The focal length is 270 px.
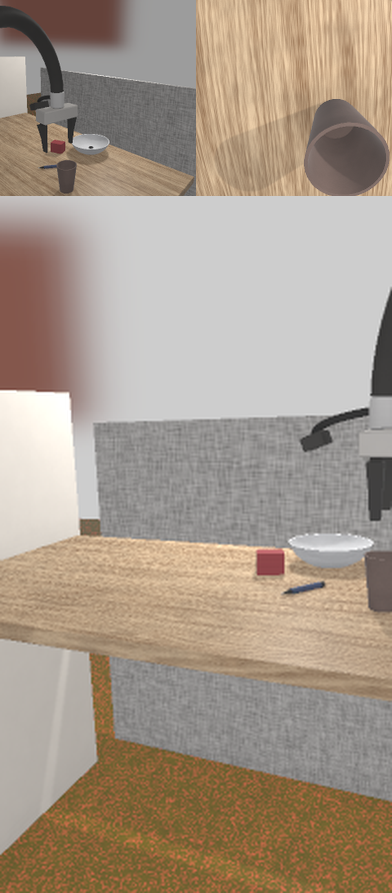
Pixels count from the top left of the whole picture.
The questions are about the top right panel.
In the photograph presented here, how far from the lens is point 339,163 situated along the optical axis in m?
0.252

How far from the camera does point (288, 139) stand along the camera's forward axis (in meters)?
0.304

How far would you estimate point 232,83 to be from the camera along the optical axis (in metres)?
0.287

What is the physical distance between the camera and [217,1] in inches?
10.33

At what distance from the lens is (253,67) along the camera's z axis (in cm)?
28.1

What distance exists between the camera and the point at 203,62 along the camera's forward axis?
0.282 meters

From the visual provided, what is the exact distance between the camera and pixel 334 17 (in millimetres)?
262

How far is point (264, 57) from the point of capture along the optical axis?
278mm

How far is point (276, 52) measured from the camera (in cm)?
27.6
